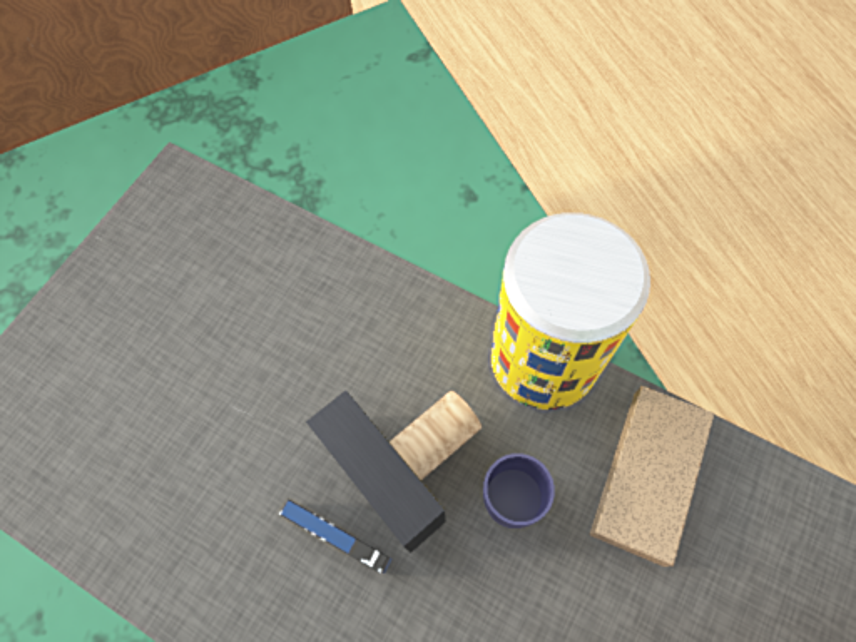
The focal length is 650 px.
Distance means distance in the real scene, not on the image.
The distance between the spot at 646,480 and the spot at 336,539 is 0.171 m.
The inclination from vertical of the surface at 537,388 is 0°.
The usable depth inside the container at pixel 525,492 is 0.033 m.
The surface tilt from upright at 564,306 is 90°.
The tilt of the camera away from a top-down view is 23°.
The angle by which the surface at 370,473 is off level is 0°.
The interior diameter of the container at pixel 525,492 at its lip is 0.034 m.
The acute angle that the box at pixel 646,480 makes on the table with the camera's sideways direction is 67°.
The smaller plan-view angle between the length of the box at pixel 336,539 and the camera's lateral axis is 28°.
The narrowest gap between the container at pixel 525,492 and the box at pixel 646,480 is 0.028 m.
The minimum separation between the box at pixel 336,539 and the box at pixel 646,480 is 0.111 m.
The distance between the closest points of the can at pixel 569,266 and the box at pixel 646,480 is 0.024 m.
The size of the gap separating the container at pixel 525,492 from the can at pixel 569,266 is 0.035 m.
